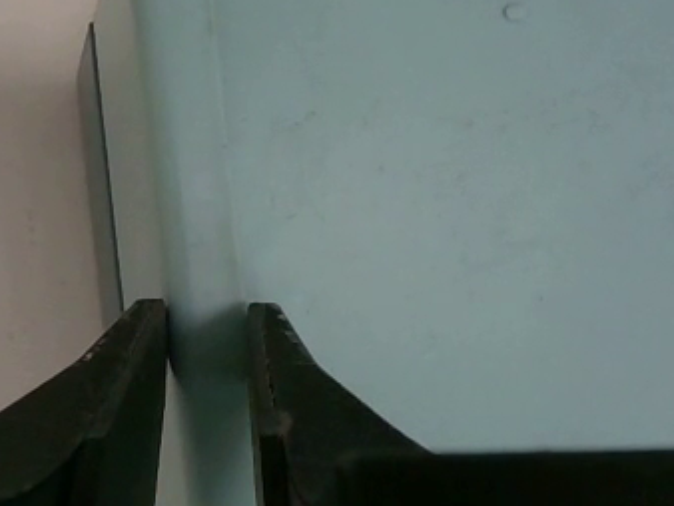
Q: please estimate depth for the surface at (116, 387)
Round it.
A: approximately 10 cm
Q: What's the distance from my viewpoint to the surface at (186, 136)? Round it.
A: approximately 15 cm
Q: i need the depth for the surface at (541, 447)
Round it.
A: approximately 18 cm
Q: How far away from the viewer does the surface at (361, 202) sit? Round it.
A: approximately 16 cm
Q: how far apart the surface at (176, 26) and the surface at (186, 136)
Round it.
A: approximately 2 cm
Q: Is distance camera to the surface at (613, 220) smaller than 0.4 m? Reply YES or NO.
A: YES
